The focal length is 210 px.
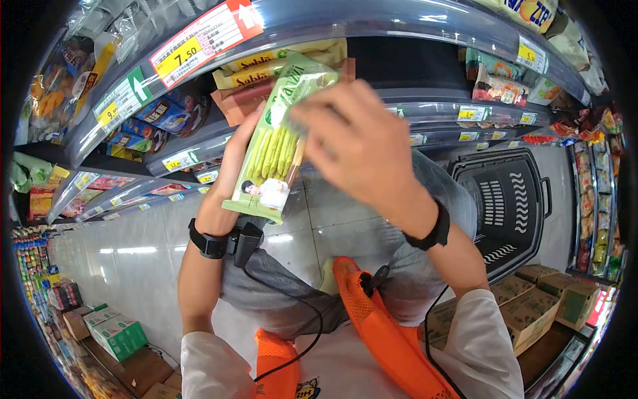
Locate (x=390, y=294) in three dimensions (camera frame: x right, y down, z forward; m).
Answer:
(0.151, 0.212, 0.401)

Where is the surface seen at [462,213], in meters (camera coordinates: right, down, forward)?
(0.227, 0.023, 0.272)

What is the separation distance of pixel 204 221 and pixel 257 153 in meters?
0.114

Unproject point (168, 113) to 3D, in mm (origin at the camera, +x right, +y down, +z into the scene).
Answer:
(-232, -129, 224)

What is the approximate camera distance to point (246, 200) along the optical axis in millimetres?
214

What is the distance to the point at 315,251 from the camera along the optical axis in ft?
2.615

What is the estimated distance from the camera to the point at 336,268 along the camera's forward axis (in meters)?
0.533

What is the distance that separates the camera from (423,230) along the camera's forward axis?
0.213m

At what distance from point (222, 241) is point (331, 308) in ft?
1.080

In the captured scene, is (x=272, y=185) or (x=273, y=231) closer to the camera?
(x=272, y=185)

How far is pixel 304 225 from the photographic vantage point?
0.799m

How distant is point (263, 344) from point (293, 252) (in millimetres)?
476

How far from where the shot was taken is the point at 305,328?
0.393 meters

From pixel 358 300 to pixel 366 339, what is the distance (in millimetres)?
100

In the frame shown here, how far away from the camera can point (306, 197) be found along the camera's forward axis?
793 millimetres

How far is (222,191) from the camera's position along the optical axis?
0.212 m

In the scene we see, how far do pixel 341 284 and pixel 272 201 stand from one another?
0.325 meters

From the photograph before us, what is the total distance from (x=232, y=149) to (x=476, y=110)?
44.5 centimetres

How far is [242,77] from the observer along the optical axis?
0.807ft
